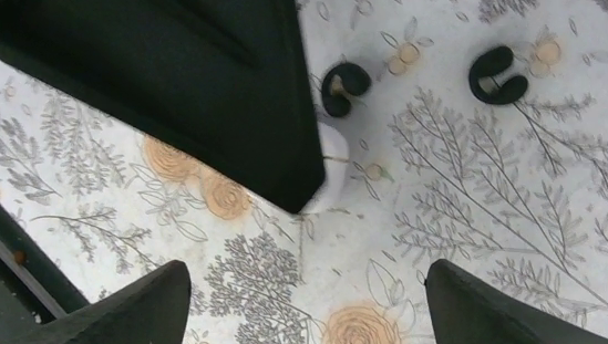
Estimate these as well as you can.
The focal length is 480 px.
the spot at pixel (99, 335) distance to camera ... 9 centimeters
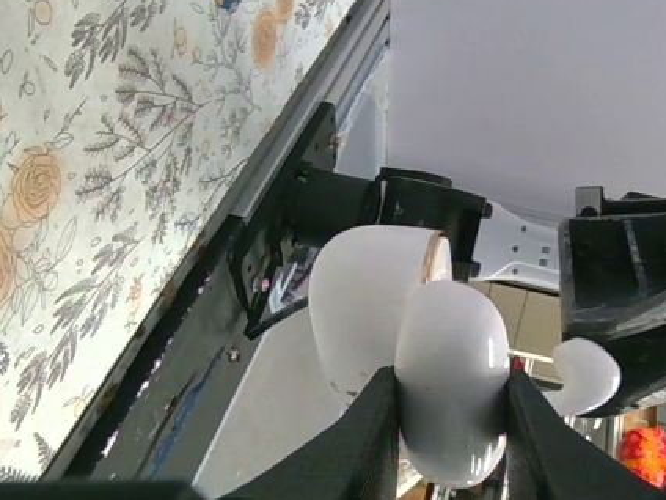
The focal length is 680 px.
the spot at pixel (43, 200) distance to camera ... 30 centimeters
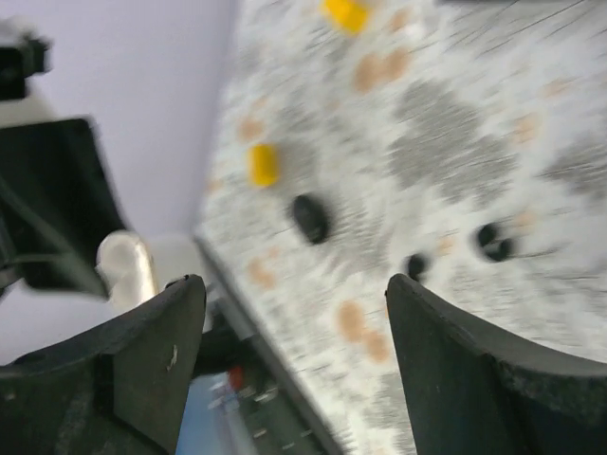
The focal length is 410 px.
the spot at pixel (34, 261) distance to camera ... 25 centimeters
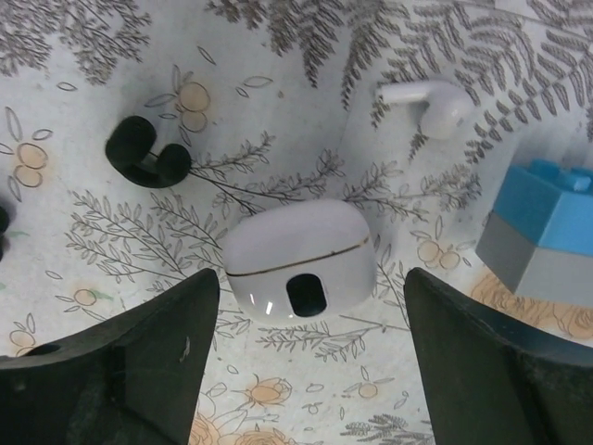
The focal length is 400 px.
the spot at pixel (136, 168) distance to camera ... 14 centimeters
